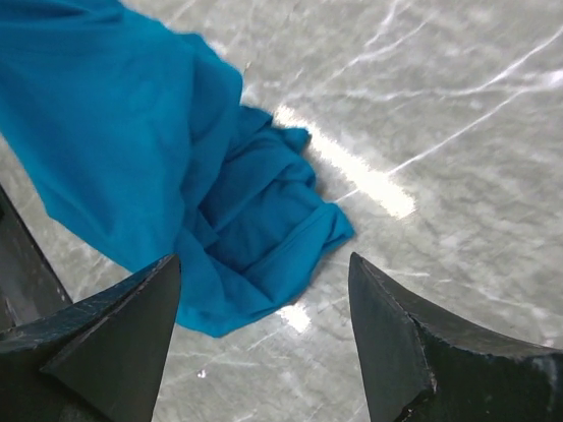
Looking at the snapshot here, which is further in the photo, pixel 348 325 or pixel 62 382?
pixel 348 325

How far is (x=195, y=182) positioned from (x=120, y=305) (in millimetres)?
184

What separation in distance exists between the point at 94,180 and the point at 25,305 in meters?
0.307

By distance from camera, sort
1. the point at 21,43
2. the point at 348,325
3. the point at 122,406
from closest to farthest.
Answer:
1. the point at 122,406
2. the point at 21,43
3. the point at 348,325

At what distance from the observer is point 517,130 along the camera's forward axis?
0.953ft

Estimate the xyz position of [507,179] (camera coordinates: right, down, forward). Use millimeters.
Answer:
(162, -22, 286)

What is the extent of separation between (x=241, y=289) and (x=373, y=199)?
0.126 m

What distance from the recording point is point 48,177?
0.221 meters

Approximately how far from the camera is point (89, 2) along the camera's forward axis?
21.3cm

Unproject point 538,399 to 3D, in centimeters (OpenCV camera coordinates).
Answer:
(2.9, 2.2, 4.5)

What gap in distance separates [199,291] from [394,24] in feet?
0.903

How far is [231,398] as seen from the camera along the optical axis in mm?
332

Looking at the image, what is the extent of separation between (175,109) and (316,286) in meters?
0.176

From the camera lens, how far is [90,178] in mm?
230

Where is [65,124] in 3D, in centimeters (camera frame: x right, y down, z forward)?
(-12.0, -4.8, 22.0)

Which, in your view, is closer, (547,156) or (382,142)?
(547,156)

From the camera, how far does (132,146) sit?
0.230m

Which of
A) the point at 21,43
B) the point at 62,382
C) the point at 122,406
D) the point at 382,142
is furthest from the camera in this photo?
the point at 382,142

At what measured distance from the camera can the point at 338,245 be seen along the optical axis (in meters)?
0.323

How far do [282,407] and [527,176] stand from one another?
0.825 feet

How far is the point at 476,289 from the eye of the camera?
27.9 cm

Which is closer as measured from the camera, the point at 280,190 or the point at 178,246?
the point at 178,246

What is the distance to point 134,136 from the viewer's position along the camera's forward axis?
0.752 ft
